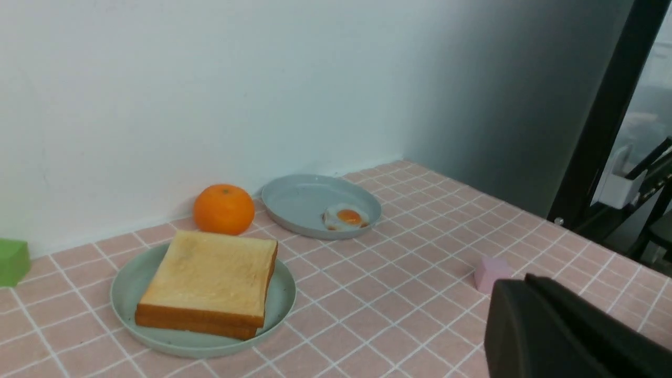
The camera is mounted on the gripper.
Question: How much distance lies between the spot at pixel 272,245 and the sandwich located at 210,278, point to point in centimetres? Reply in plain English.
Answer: About 8 centimetres apart.

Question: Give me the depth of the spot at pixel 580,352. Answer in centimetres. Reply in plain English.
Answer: The spot at pixel 580,352 sits about 9 centimetres away.

